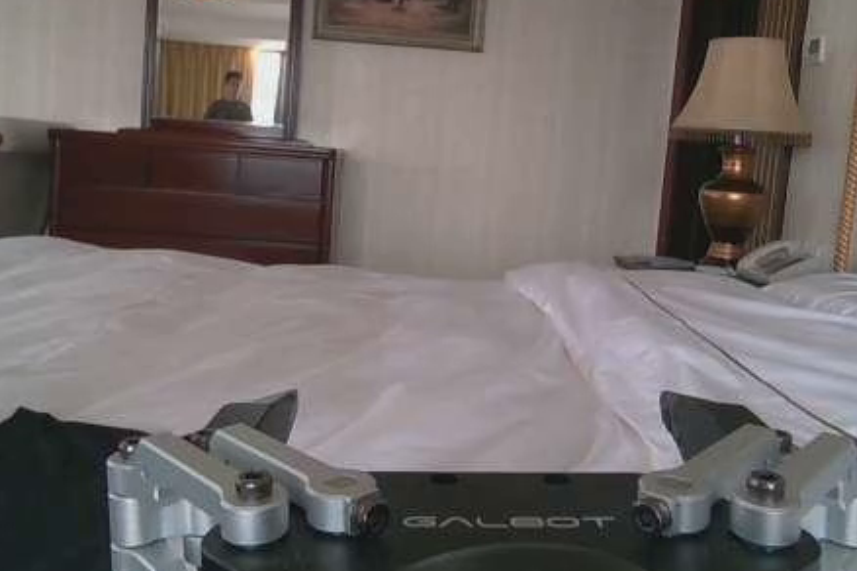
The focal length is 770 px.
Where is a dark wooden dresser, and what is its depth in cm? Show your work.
Pixel: (222, 194)
Opposite edges: (52, 173), (332, 205)
Size in pixels = sqrt((332 - 52)^2 + (205 - 173)^2) = 282 px
Real size ≈ 115.2 cm
Depth = focal length * real size / size in pixels = 770 * 115.2 / 282 = 314.6 cm
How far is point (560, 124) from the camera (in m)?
3.73
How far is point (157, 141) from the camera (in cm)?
314.4
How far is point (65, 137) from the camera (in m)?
3.12
